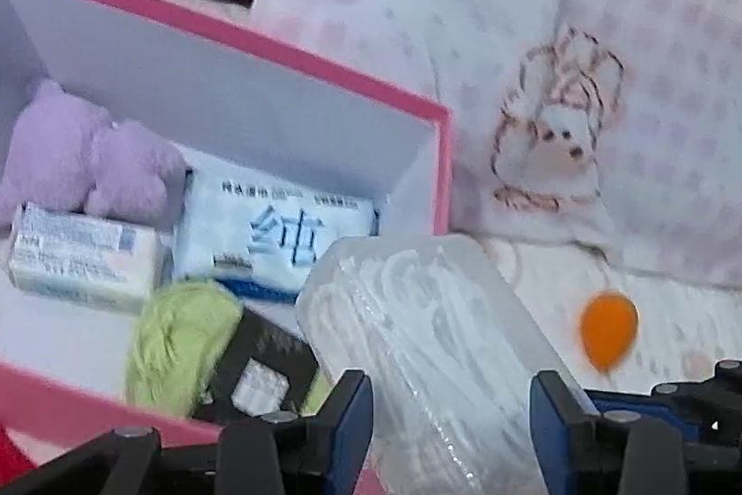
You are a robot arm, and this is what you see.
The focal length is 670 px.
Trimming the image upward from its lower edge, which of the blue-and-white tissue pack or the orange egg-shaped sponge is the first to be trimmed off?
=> the orange egg-shaped sponge
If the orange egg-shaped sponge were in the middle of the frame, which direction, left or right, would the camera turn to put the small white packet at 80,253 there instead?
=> left
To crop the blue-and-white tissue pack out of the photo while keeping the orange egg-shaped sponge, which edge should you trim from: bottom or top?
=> top
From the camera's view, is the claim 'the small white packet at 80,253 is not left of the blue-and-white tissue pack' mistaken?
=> yes
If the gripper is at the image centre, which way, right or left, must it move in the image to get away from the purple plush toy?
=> right
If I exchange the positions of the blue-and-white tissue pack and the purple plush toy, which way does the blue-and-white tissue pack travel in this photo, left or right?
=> left
